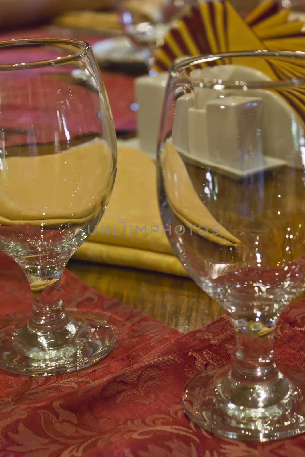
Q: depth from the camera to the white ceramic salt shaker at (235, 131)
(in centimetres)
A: The range from the camera to the white ceramic salt shaker at (235, 131) is 80.4 cm.
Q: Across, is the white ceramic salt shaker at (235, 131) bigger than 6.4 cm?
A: no
